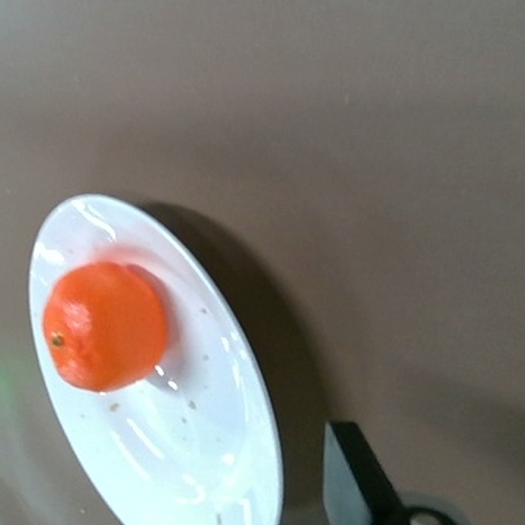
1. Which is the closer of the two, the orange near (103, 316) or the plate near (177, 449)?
The orange.
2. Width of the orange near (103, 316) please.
About 67 mm.
